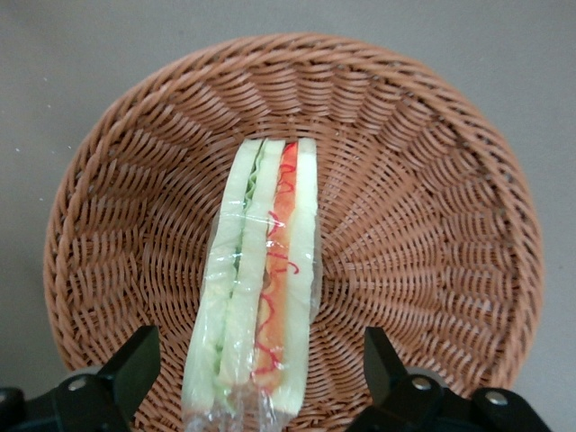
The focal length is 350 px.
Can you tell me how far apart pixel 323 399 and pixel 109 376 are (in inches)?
7.46

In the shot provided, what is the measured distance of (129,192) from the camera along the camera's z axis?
8.66 inches

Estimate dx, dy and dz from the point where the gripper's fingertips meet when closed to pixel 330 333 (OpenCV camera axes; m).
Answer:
(0.042, 0.030, 0.091)

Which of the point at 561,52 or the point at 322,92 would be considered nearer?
the point at 322,92

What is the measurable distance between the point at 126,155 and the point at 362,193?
0.149m

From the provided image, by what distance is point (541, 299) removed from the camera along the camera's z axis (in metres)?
0.202

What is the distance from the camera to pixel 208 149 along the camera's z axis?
0.760 feet

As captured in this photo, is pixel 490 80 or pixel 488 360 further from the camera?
pixel 490 80

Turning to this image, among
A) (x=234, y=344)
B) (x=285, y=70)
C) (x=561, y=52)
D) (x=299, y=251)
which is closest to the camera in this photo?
(x=234, y=344)

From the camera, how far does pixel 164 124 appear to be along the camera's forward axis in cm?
20.3

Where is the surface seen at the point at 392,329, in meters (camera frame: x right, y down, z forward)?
(0.075, 0.080, 0.254)

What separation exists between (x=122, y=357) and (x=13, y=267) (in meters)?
0.201

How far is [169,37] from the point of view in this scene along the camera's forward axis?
23.0 centimetres

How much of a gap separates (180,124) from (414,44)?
16.3 centimetres

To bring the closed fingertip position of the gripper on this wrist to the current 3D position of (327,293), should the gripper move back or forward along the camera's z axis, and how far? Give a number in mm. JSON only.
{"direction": "forward", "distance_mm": 85}

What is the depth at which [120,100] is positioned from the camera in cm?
18.5

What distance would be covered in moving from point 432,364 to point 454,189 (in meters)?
0.124

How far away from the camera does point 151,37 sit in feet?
0.754

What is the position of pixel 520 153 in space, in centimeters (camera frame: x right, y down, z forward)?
(16.4, -4.8, 24.7)

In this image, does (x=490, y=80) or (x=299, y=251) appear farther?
(x=490, y=80)

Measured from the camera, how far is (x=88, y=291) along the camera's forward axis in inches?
8.62

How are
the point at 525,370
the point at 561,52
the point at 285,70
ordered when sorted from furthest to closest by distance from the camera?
the point at 525,370
the point at 561,52
the point at 285,70

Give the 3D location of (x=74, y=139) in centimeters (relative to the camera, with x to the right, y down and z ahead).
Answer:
(-15.0, -5.7, 24.1)

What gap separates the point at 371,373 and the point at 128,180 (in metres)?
0.175

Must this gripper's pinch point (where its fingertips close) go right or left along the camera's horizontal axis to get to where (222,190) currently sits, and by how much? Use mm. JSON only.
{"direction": "left", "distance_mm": 34}

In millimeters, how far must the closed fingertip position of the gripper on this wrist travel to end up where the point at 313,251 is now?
45

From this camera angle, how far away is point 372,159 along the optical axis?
9.19 inches
